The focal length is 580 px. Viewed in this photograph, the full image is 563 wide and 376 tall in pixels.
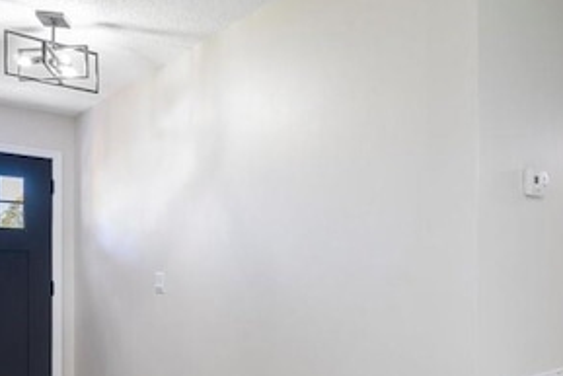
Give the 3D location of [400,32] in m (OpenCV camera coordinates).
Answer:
(0.45, -0.56, 2.20)

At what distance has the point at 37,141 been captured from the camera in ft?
15.8

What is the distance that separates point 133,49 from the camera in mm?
3575

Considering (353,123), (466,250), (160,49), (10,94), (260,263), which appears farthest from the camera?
(10,94)

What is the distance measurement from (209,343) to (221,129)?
1.13 m

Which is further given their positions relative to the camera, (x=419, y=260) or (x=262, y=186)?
(x=262, y=186)

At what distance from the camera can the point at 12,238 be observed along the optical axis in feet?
15.2

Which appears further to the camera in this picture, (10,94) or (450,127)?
(10,94)

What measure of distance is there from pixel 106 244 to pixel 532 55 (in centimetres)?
323

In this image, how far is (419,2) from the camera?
2131 millimetres

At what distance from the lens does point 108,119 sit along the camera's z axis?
446 cm

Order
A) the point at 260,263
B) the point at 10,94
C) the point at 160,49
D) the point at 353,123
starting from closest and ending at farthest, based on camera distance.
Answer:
the point at 353,123 < the point at 260,263 < the point at 160,49 < the point at 10,94

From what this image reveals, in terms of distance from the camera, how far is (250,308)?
9.22 ft

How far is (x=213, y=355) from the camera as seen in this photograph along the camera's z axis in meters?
3.05

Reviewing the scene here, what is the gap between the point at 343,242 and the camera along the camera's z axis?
2.32 m

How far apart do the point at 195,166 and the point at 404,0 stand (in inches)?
61.7

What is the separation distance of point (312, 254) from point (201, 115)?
1232 millimetres

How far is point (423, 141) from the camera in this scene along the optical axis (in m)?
2.04

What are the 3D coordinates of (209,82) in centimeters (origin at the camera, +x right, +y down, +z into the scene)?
(-36, -54, 331)

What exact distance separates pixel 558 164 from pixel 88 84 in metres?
3.08

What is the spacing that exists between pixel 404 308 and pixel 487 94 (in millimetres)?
793

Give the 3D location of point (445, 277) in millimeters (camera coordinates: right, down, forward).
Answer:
(561, 306, 1902)
